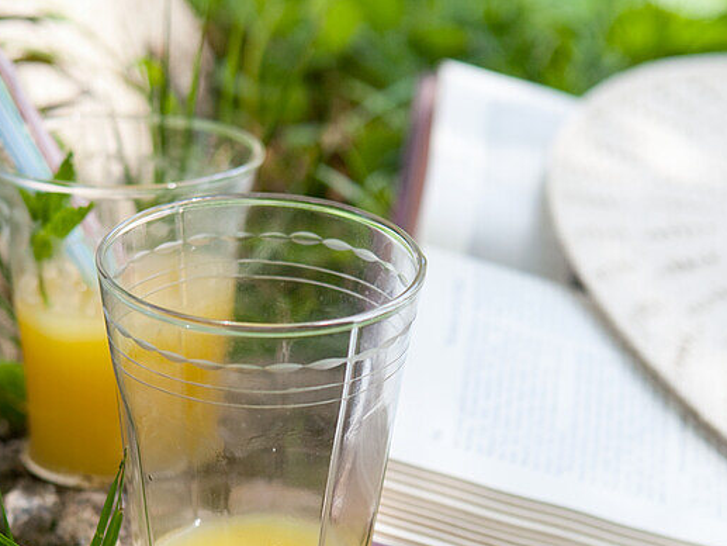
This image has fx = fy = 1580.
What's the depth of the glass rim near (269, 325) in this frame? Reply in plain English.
The camera depth at the glass rim near (269, 325) is 351 millimeters.
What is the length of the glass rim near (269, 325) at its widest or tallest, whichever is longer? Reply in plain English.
Measured end to end, the glass rim near (269, 325) is approximately 79 millimeters.
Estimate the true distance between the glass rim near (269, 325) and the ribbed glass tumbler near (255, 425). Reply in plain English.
From the glass rim near (269, 325) to the ribbed glass tumbler near (255, 425) it is 40 millimeters.
